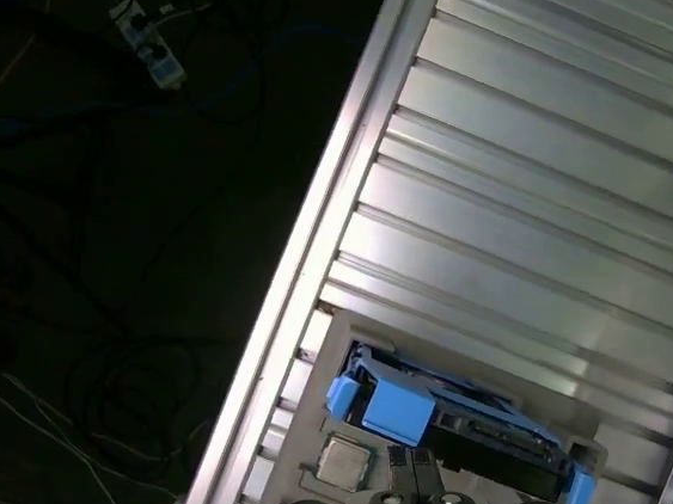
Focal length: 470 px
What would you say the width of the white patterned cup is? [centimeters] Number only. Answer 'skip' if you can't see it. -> skip
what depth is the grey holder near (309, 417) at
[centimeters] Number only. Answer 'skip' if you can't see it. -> 34.8
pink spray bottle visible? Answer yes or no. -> No.
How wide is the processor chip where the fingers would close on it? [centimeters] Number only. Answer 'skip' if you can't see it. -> 3.4
